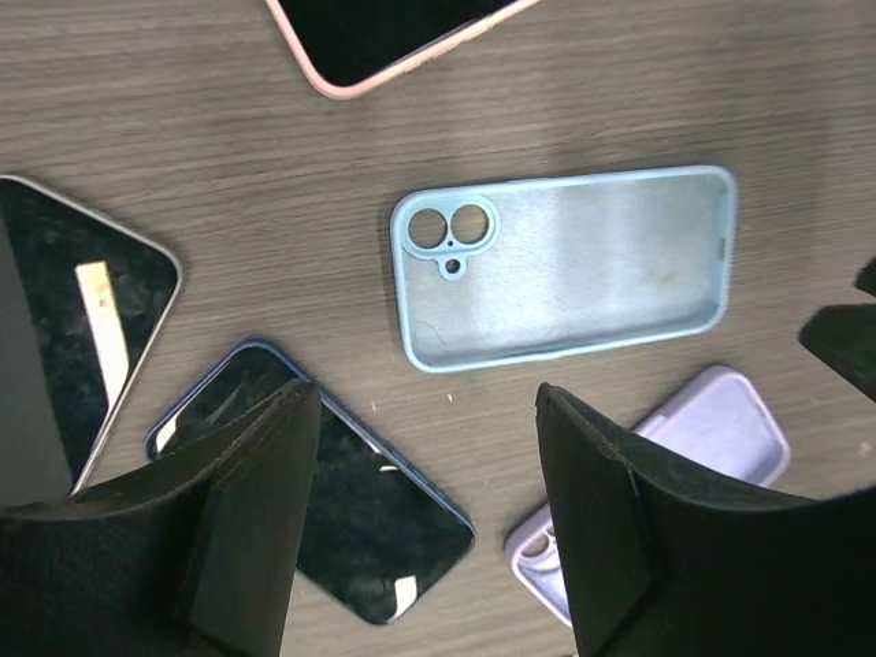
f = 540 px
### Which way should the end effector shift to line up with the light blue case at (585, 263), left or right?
right

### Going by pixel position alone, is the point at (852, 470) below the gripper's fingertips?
yes

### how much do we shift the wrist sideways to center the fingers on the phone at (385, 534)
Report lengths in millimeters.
left by 22 mm

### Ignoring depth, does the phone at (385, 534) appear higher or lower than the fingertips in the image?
lower

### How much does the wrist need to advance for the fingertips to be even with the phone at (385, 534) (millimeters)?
6 mm

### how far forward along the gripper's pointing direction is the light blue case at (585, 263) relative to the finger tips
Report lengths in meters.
0.094 m

